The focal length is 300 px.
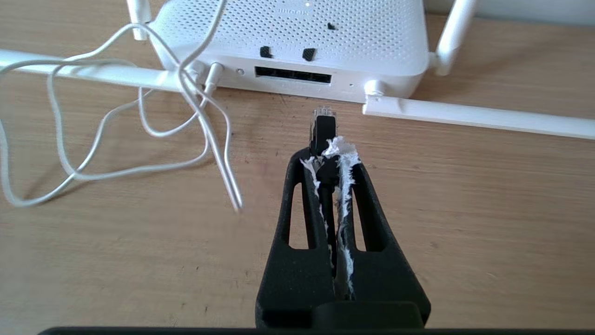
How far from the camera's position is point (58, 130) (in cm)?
21.9

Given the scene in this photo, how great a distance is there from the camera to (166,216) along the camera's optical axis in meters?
0.195

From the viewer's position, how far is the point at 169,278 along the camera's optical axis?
0.589 feet

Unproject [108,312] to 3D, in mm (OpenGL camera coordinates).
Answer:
(-107, -79, -171)

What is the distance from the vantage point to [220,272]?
0.181 m

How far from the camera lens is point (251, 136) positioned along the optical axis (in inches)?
8.63

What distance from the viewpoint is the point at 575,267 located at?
0.182 meters

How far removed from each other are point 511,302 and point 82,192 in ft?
0.896

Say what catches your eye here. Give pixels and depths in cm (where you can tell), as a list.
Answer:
- ethernet cable (324,132)
- router (297,33): 21.6 cm

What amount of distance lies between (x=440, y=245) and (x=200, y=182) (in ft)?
0.526

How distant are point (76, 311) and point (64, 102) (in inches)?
6.07

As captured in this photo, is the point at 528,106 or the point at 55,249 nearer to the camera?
the point at 55,249

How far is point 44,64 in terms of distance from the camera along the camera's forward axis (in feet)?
0.698

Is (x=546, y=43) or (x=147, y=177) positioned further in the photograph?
(x=546, y=43)

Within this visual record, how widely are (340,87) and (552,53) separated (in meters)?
0.201

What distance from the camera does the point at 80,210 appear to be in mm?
196

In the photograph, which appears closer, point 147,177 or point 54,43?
point 147,177

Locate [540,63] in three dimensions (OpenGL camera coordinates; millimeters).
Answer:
(209, 92, -259)
